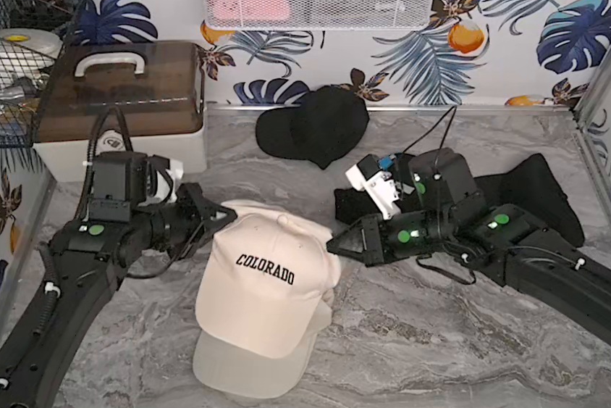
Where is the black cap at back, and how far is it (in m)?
(334, 117), 1.190 m
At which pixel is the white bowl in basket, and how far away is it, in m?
(24, 59), 0.818 m
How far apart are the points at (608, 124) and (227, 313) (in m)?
0.95
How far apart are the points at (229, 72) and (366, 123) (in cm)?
32.3
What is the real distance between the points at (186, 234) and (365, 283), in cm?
38.9
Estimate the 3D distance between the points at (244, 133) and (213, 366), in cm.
51.6
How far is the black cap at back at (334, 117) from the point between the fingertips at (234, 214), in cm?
45.9
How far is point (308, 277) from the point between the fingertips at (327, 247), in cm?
5.1
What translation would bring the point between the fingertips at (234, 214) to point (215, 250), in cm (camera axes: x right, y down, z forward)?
-2.4, 5.0, -2.6
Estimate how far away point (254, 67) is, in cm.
118.1
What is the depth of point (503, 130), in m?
1.21
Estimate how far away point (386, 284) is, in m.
0.97
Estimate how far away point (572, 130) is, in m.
1.23
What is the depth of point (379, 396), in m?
0.85
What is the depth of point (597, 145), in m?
1.23
